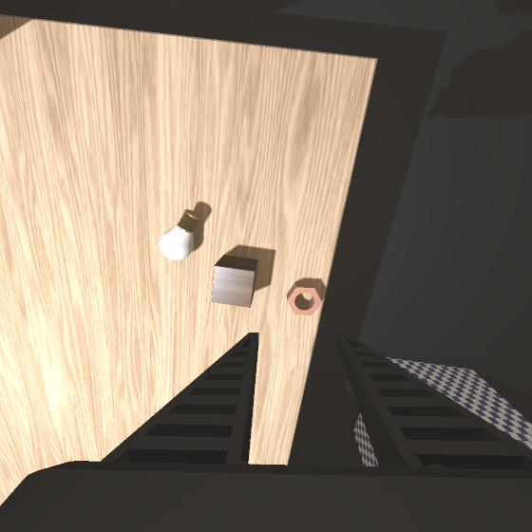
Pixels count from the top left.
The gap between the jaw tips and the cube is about 0.12 metres.
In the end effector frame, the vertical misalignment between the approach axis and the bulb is 0.03 metres up.
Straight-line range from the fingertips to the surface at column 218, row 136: 0.20 metres.
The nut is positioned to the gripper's right.
